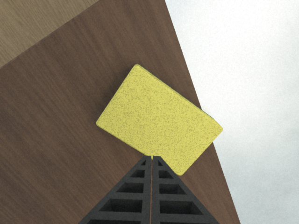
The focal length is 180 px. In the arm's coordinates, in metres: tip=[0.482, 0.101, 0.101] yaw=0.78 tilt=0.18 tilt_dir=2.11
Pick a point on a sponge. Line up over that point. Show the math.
Sponge: pixel (158, 121)
Going straight down, the gripper lands at: (150, 122)
Error right in the image ≈ 0.008 m
Error up in the image ≈ 0.003 m
Image right, in the arm's axes = (cos(yaw), sin(yaw)) = (cos(0.78), sin(0.78)) = (0.711, 0.703)
Image up, in the arm's axes = (-sin(yaw), cos(yaw)) = (-0.703, 0.711)
Move = error right × image right + error up × image up = 0.008 × (0.711, 0.703) + 0.003 × (-0.703, 0.711) = (0.004, 0.008) m
Target = tip + move = (0.482, 0.101) + (0.004, 0.008) = (0.486, 0.109) m
Distance to move = √(0.004² + 0.008²) = 0.009 m
Lined up before the move (within 0.02 m)? 0.009 < 0.02, so yes
